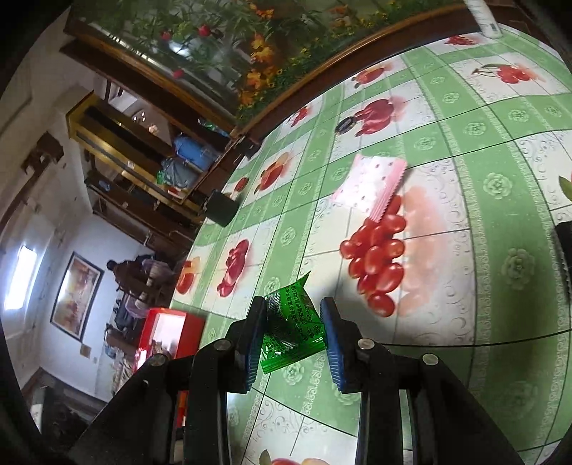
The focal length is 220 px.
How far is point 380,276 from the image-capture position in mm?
133

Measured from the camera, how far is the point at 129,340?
3098 mm

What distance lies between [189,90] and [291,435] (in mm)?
1644

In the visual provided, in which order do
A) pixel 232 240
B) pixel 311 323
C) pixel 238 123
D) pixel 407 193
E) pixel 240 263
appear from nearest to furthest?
pixel 311 323 < pixel 407 193 < pixel 240 263 < pixel 232 240 < pixel 238 123

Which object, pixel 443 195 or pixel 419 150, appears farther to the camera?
pixel 419 150

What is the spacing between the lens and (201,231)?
48.7cm

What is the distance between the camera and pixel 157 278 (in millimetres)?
2801

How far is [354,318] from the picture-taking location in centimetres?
13.1

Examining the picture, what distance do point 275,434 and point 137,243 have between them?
533.4 cm

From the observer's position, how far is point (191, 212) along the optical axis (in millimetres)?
2207

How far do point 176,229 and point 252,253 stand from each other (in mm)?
3812

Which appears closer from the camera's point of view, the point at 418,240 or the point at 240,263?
the point at 418,240

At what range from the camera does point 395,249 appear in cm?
13.3

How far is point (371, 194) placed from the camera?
0.151 meters

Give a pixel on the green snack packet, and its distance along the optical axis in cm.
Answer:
(291, 331), 11.1 cm

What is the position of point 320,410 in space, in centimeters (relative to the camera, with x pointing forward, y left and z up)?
(11.0, -1.8, -10.4)

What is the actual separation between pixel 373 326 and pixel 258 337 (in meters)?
0.069

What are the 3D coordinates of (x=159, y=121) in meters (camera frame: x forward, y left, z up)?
(3.033, 2.440, 2.312)
